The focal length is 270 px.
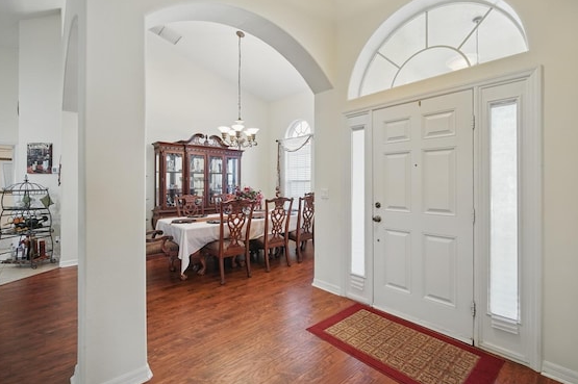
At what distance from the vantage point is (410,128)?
2.41 metres

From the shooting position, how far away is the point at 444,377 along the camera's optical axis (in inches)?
69.8

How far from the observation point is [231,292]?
10.6 ft

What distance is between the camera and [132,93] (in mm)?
1772

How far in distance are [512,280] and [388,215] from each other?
104 cm

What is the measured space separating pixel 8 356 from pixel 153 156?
4102 mm

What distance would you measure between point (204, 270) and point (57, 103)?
3.88m

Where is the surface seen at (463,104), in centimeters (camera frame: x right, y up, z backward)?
(139, 70, -208)

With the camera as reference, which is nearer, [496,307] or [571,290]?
[571,290]

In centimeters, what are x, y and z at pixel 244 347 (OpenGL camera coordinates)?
(-34, -119, -218)

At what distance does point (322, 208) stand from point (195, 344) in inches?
72.1

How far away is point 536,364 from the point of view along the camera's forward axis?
1784 millimetres

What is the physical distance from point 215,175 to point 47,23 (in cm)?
376

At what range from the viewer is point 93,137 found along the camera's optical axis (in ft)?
5.46

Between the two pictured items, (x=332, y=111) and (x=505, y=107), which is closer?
(x=505, y=107)

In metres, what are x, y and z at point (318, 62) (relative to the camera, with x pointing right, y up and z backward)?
(0.32, 1.40, -2.91)

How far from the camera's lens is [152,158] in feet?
18.9

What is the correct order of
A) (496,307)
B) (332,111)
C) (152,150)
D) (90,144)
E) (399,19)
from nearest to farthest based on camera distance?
(90,144)
(496,307)
(399,19)
(332,111)
(152,150)

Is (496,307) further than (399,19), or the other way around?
(399,19)

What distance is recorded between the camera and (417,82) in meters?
2.36

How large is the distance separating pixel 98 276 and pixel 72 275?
10.3 ft

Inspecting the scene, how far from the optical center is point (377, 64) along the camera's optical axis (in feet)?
9.42

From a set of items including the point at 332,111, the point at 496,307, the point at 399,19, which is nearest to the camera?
the point at 496,307
